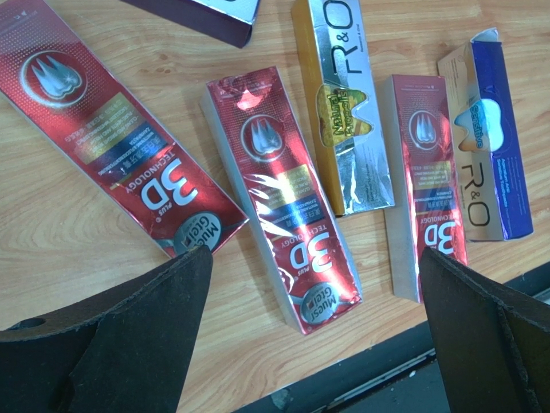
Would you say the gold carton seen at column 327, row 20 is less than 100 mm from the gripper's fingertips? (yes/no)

no

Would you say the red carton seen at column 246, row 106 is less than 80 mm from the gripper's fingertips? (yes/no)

no

